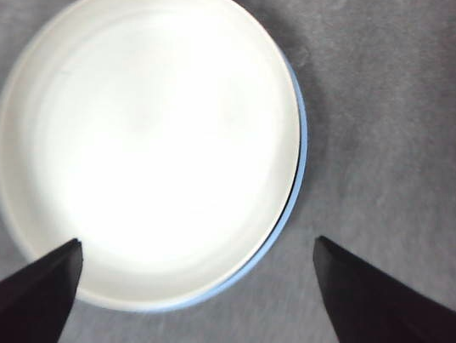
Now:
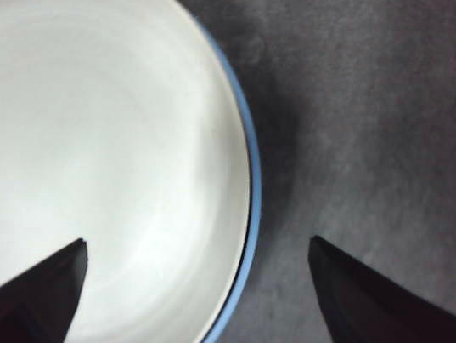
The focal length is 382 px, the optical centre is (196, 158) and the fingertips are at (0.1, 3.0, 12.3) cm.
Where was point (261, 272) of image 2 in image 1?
[301, 213]
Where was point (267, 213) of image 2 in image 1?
[306, 170]
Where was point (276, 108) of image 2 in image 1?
[316, 96]
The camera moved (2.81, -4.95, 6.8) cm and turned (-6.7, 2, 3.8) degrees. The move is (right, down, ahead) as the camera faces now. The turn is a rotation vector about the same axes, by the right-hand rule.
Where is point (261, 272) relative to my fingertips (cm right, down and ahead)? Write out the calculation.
Same point in image 1: (301, 213)
Lens distortion: small
Without the rotation = (301, 213) rotated by (6.7, -2, -3.8) degrees = (288, 161)
Shift in y = 161 − 272 = -111 px
Pixels from centre = 161 − 158 = 3 px
Depth = (focal length × move down − pixels from centre × move ahead) / shift = (382 × (-4.95) − 3 × 6.8) / (-111) = (-1890.9 − 20.4) / (-111) = -1911.3 / (-111) = 17.2 cm
Right of the camera = (x − centre x) × depth / focal length = (261 − 196) × 17.2 / 382 = 2.9 cm
Down from the camera = (y − centre y) × depth / focal length = (272 − 158) × 17.2 / 382 = 5.1 cm
Offset = (right, down, depth) − fingertips = (2.9, 5.1, 17.2) − (0.1, 3.0, 12.3) = (2.8, 2.1, 4.9) cm
Is that point where the fingertips would close? no
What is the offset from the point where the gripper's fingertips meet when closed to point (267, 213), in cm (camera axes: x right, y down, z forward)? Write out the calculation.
Same point in image 1: (306, 170)
Lens distortion: small
Without the rotation = (306, 170) rotated by (6.7, -2, -3.8) degrees = (291, 119)
Shift in y = 119 − 213 = -94 px
Pixels from centre = 119 − 158 = -39 px
Depth = (focal length × move down − pixels from centre × move ahead) / shift = (382 × (-4.95) − (-39) × 6.8) / (-94) = (-1890.9 − (-265.2)) / (-94) = -1625.7 / (-94) = 17.3 cm
Right of the camera = (x − centre x) × depth / focal length = (267 − 196) × 17.3 / 382 = 3.2 cm
Down from the camera = (y − centre y) × depth / focal length = (213 − 158) × 17.3 / 382 = 2.5 cm
Offset = (right, down, depth) − fingertips = (3.2, 2.5, 17.3) − (0.1, 3.0, 12.3) = (3.1, -0.5, 5.0) cm
Is that point where the fingertips would close? no
